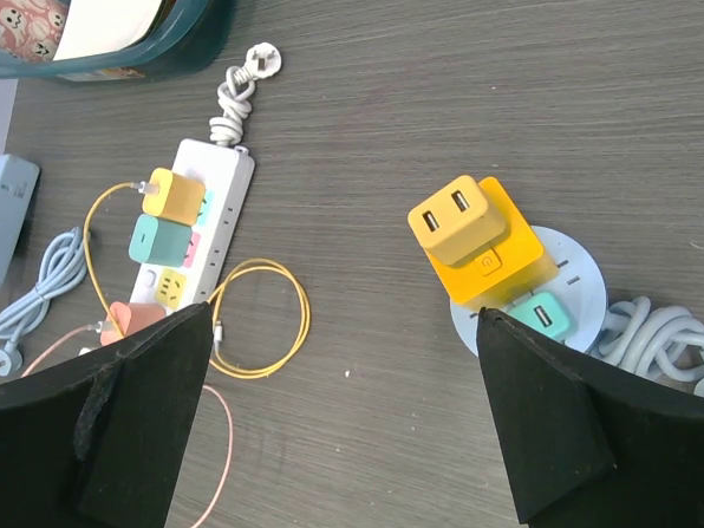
Which lies at the greater depth: point (x=183, y=275) or the yellow cube at (x=513, y=255)?
Options: the yellow cube at (x=513, y=255) | point (x=183, y=275)
Answer: point (x=183, y=275)
Estimate how far from the lens point (x=187, y=202) is.
Options: 200 mm | 290 mm | 422 mm | 612 mm
Answer: 422 mm
Is point (x=460, y=267) located more distant from the camera compared to point (x=149, y=302)?
Options: Yes | No
Answer: No
What distance separates point (x=379, y=425) from the camera?
Options: 371 mm | 668 mm
Answer: 371 mm
Taking depth into account, what's the distance between point (x=183, y=275) and the yellow cube at (x=513, y=255)?
Options: 1260 mm | 2559 mm | 621 mm | 306 mm
Answer: 306 mm
How far is point (x=379, y=425) away from point (x=379, y=385)?
Options: 17 mm | 59 mm | 110 mm | 32 mm
Answer: 32 mm
